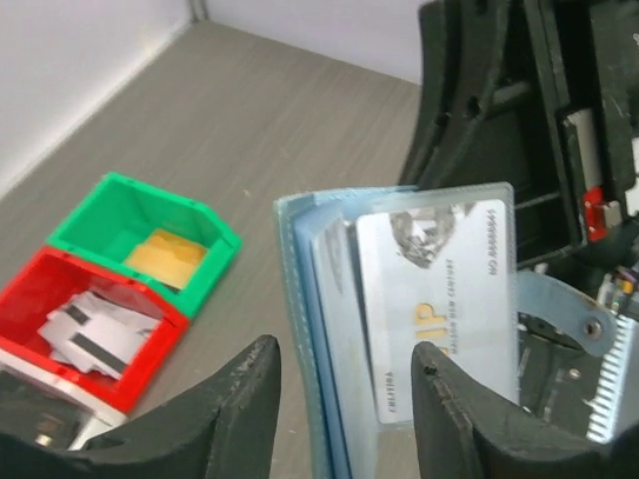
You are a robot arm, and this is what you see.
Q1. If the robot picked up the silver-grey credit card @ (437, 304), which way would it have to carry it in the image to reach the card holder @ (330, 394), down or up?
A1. down

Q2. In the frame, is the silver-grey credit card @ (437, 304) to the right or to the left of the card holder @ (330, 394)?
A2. right

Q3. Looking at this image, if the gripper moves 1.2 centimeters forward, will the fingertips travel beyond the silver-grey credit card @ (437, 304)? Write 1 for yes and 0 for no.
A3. 0

